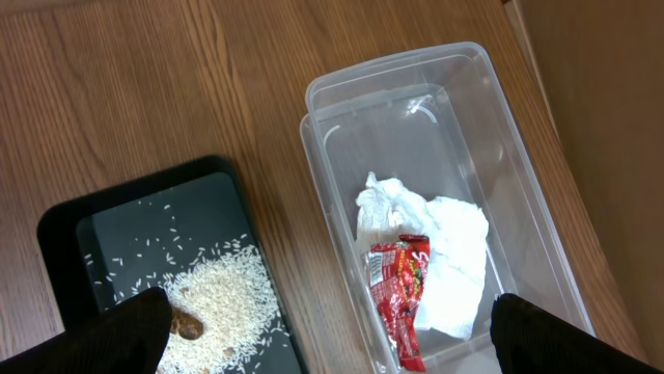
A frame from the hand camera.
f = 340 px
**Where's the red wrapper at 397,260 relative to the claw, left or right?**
right

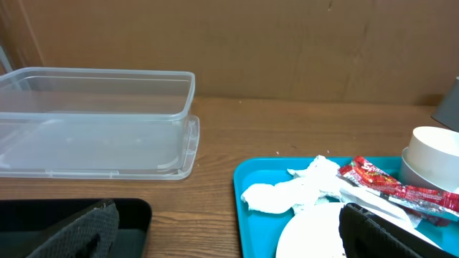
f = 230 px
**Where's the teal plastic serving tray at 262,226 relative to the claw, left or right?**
right

